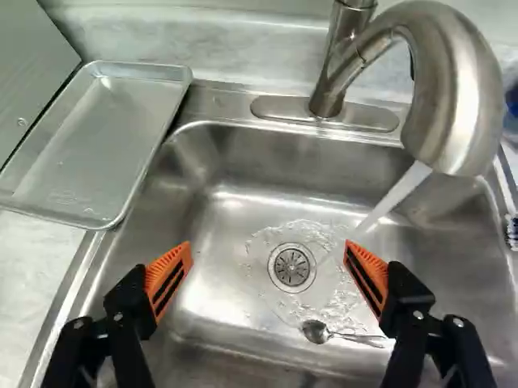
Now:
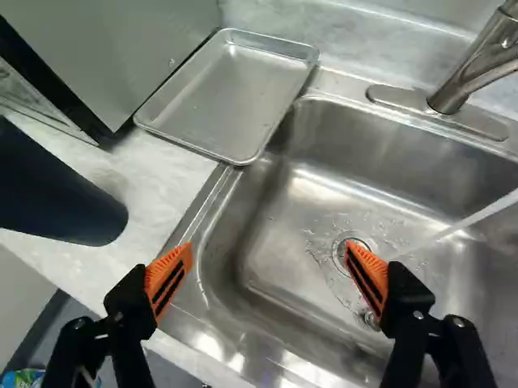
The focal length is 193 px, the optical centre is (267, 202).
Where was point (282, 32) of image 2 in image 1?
[151, 56]
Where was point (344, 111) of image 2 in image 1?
[232, 130]
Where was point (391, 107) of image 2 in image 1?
[278, 120]
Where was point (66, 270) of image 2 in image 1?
out of view
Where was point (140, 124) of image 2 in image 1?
out of view
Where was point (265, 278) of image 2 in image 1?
[201, 320]
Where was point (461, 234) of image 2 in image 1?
[385, 221]
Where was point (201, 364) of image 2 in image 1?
out of view
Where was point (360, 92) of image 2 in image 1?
[245, 108]
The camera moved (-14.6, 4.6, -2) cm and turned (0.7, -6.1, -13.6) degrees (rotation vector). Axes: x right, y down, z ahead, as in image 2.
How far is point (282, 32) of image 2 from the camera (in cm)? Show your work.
Match in image 1: (151, 56)
Lens distortion: small
Without the rotation = (151, 56) rotated by (-0.7, 6.1, 13.6) degrees = (212, 47)
Parallax in x = 212 - 282 = -70 px
Pixels from centre = 212 - 267 = -55 px
Depth = (focal length * move right - pixels from centre * move ahead) / parallax = (193 * (-14.6) - (-55) * (-2)) / (-70) = (-2817.8 - 110) / (-70) = -2927.8 / (-70) = 41.8 cm
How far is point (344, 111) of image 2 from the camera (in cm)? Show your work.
Match in image 1: (232, 130)
Lens distortion: small
Without the rotation = (232, 130) rotated by (-0.7, 6.1, 13.6) degrees = (270, 130)
Parallax in x = 270 - 344 = -74 px
Pixels from centre = 270 - 267 = 3 px
Depth = (focal length * move right - pixels from centre * move ahead) / parallax = (193 * (-14.6) - 3 * (-2)) / (-74) = (-2817.8 - (-6)) / (-74) = -2811.8 / (-74) = 38.0 cm
